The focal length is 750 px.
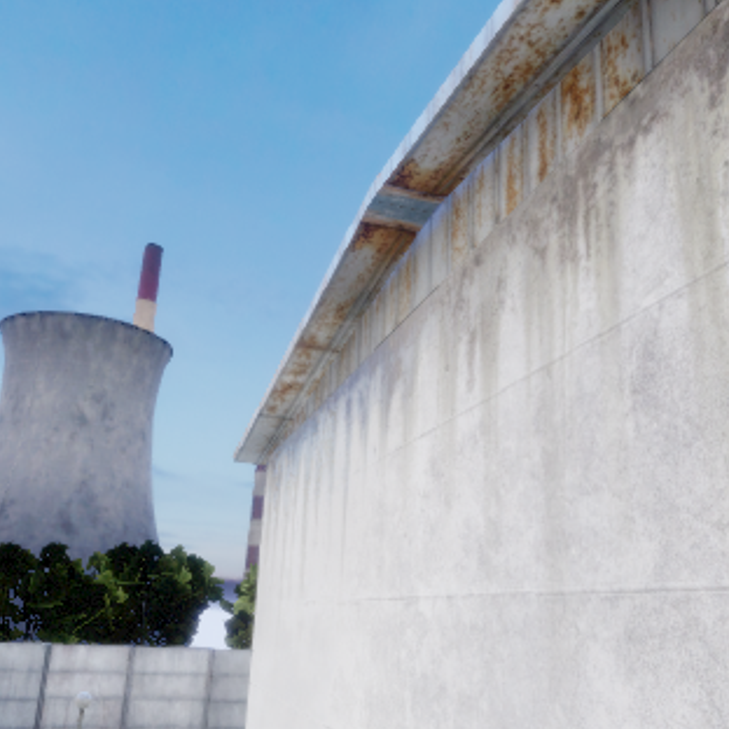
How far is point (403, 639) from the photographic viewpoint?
20.7ft

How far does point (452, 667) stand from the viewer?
5.31 m

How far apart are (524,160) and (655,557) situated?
308 cm

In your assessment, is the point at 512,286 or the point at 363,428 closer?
the point at 512,286

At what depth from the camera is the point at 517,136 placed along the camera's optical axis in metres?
5.57

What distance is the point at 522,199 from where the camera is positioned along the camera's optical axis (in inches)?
210

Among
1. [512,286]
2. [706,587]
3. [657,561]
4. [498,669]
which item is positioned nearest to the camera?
[706,587]

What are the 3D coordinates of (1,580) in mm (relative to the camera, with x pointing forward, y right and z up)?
(30565, -14890, -8950)

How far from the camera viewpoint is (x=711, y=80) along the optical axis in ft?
11.7

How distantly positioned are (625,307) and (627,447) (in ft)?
2.47

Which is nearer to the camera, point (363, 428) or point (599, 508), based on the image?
point (599, 508)

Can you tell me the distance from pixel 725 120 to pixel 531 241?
1.76 m

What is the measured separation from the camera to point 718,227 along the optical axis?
337 cm

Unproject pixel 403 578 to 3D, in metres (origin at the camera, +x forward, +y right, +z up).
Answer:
(6.51, 0.35, -1.90)

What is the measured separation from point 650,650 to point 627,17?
11.4 ft

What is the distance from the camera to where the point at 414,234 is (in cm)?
749

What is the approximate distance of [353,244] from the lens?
766 centimetres

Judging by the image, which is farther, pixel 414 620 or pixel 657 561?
pixel 414 620

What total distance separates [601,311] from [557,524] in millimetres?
1239

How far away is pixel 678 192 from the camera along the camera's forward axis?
12.1 ft

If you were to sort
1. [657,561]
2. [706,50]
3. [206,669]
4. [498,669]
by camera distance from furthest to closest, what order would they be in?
[206,669] > [498,669] > [706,50] > [657,561]

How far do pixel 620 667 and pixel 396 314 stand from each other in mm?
4778

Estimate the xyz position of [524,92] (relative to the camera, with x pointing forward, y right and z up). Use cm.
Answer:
(520, 110, 185)
